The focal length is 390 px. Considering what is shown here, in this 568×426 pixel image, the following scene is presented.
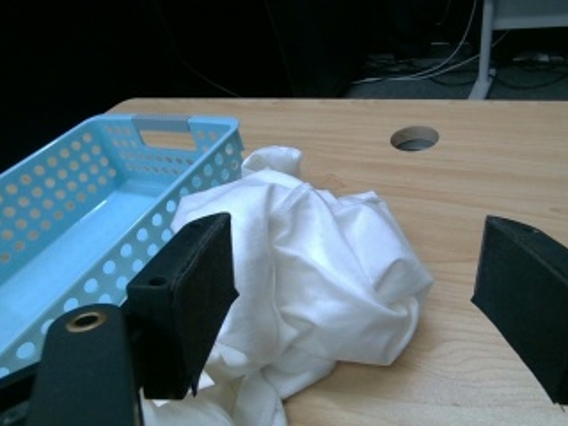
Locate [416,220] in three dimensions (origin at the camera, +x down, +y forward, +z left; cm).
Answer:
(0.7, 30.8, -10.9)

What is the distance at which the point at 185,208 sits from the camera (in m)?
0.238

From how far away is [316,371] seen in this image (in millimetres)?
225

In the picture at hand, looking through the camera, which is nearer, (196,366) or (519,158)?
(196,366)

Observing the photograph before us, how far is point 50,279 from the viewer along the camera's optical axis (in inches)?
14.83

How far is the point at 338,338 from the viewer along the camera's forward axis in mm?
205

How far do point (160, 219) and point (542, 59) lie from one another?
2008 millimetres

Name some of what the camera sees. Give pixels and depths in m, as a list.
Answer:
- cloth (318, 267): 0.207 m
- basket (59, 213): 0.421 m

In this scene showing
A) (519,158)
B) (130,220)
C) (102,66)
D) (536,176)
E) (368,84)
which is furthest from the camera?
(368,84)

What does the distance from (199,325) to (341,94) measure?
1859mm

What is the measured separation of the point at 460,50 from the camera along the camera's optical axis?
1.726 meters

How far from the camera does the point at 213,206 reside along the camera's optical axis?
0.698ft

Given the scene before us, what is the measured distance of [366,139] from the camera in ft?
1.372

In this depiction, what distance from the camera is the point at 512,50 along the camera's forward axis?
169.9 cm

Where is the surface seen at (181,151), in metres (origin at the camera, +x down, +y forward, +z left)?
(-0.062, 0.405, 0.103)

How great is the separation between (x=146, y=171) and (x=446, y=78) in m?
1.684

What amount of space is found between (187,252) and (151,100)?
2.187 ft

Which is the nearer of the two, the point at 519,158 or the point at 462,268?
the point at 462,268
